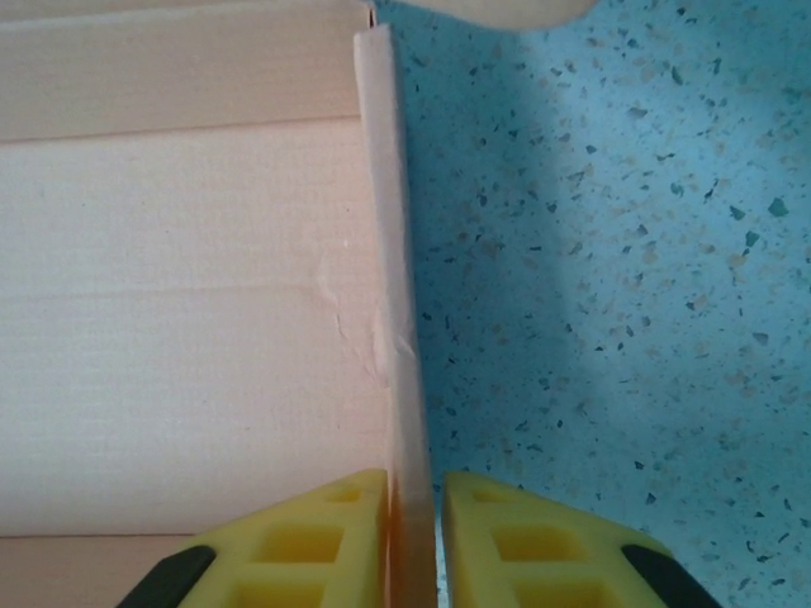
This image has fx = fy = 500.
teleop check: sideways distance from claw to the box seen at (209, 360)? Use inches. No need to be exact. 2in to the left
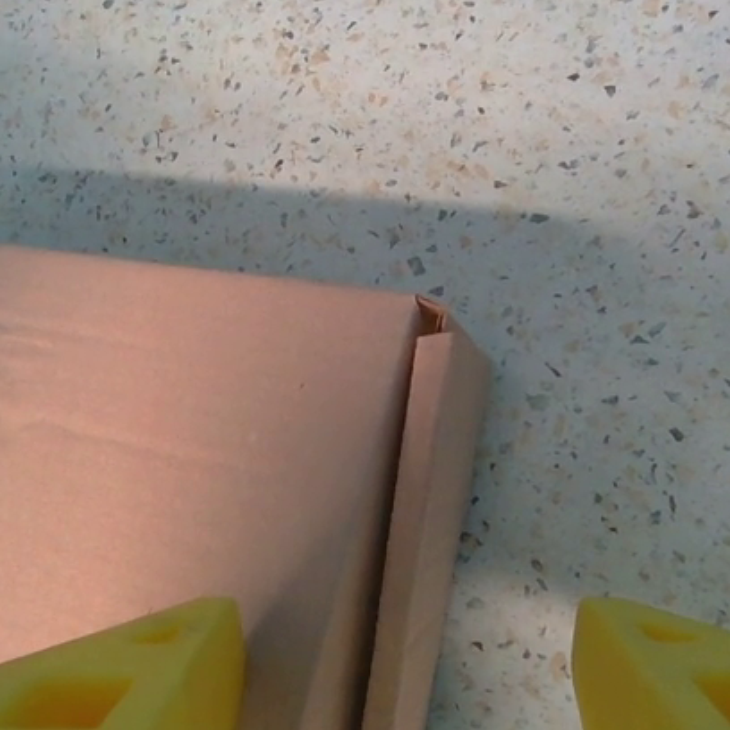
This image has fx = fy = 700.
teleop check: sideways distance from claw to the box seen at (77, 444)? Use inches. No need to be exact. 2in to the left
